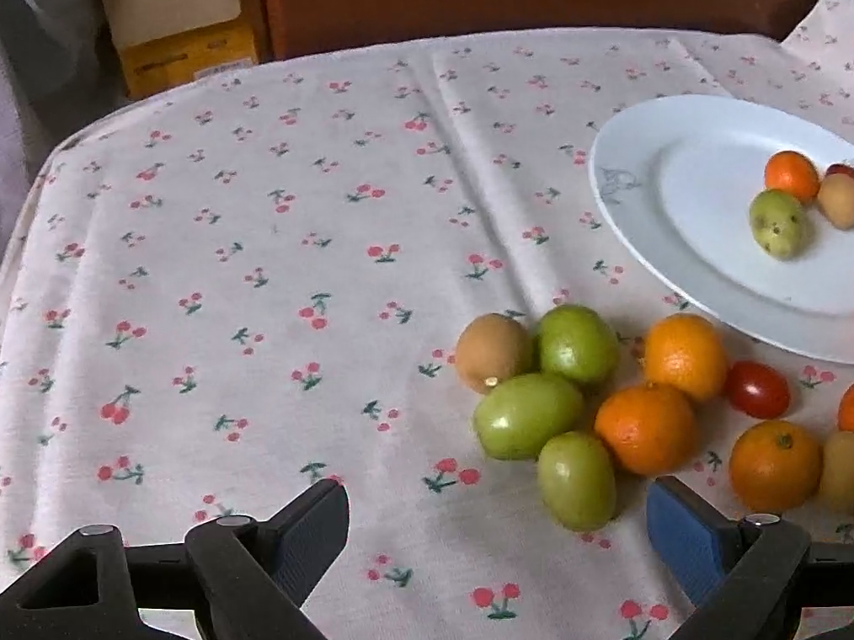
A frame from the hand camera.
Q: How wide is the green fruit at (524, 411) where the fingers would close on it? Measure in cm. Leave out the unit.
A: 2.4
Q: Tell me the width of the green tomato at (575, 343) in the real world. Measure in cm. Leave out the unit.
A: 2.8
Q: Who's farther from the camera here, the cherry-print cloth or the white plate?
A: white plate
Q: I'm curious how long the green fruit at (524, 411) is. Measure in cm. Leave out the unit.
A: 3.4
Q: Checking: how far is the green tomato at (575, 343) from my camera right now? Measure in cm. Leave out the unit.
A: 21.1
